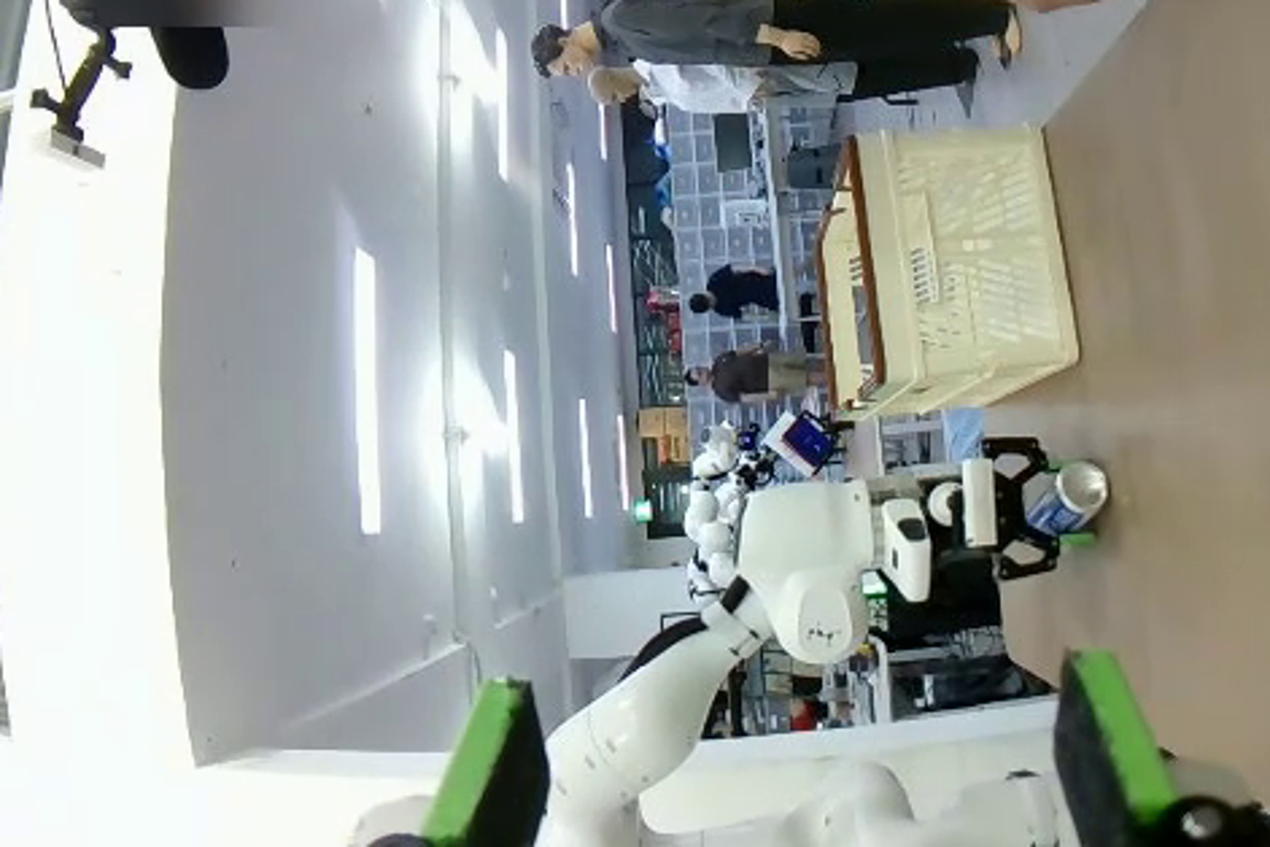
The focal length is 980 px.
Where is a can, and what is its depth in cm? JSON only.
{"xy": [1077, 492], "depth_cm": 86.1}
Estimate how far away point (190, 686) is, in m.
2.024
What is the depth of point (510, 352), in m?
5.106
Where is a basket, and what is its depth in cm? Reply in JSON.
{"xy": [936, 249], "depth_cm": 89.8}
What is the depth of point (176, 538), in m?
2.079
